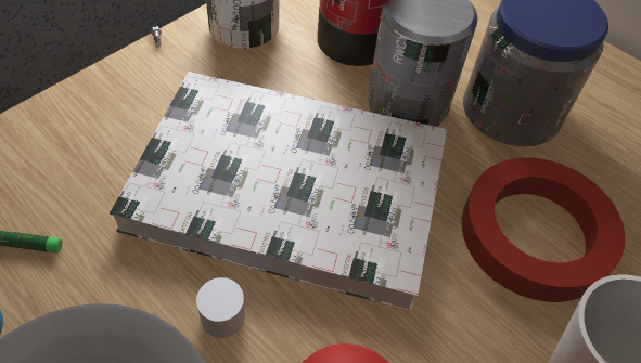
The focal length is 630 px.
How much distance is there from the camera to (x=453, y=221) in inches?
19.81

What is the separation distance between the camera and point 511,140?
540 mm

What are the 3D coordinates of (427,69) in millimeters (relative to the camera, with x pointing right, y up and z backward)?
(83, 87, -488)

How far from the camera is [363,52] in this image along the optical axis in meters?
0.587

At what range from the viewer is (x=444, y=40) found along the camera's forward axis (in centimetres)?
46.7

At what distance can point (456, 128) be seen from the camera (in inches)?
22.08

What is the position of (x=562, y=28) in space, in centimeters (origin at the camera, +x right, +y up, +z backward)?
(18.0, 11.4, -47.2)

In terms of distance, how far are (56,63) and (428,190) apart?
0.616 m

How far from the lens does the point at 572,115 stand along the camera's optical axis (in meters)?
0.578

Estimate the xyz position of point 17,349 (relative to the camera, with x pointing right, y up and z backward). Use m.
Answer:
(-0.197, -0.109, -0.406)

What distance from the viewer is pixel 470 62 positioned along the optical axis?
61.2 cm

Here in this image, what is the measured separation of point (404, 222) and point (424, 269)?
3.9 centimetres

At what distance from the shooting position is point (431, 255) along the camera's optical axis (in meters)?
0.484

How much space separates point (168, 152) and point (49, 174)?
104 mm

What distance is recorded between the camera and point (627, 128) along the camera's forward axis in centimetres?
57.2
